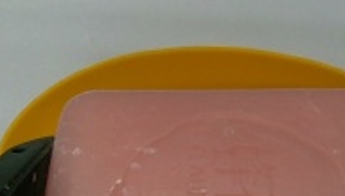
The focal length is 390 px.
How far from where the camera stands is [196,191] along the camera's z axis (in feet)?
0.238

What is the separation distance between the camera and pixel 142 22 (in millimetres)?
193

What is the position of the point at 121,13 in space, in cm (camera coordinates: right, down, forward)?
(-2.5, -4.0, 19.7)

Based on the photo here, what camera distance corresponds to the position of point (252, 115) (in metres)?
0.082

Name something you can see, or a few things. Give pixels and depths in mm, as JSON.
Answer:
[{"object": "orange dish", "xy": [229, 74], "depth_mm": 122}]

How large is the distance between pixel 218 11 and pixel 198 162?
0.126 m

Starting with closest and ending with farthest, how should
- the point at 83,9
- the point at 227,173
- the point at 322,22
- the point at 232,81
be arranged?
the point at 227,173, the point at 232,81, the point at 322,22, the point at 83,9

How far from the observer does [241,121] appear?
0.081 meters

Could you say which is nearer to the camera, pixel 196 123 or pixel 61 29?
pixel 196 123

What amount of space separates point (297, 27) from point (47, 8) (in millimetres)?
123

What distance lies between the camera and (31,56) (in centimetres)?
19.5

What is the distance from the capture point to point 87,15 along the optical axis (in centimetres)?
19.9

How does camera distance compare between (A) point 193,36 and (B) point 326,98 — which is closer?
(B) point 326,98

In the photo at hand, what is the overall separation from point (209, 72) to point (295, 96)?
0.042m

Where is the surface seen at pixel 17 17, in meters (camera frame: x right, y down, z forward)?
(-0.078, -0.040, 0.205)

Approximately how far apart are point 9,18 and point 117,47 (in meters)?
0.061

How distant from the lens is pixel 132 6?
0.198 m

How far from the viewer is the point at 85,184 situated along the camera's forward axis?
0.076m
